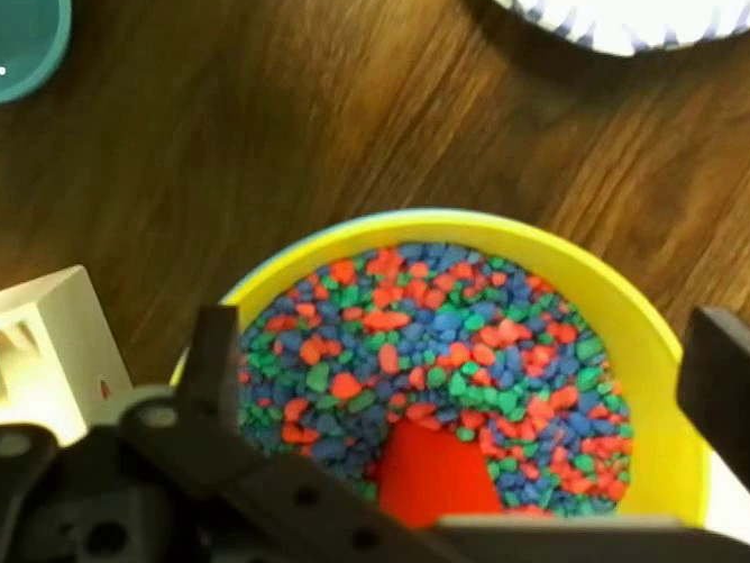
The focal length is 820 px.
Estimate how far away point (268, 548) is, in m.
0.087
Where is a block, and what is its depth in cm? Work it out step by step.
Pixel: (437, 477)
Edge pixels: (377, 475), (487, 475)
Size in pixels = 487 − 377 = 110 px
Physical size ≈ 3.6 cm
Distance = focal length × physical size ÷ size in pixels = 820 × 3.6 ÷ 110 = 26.8 cm
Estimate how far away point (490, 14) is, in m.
0.307
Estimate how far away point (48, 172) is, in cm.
31.4
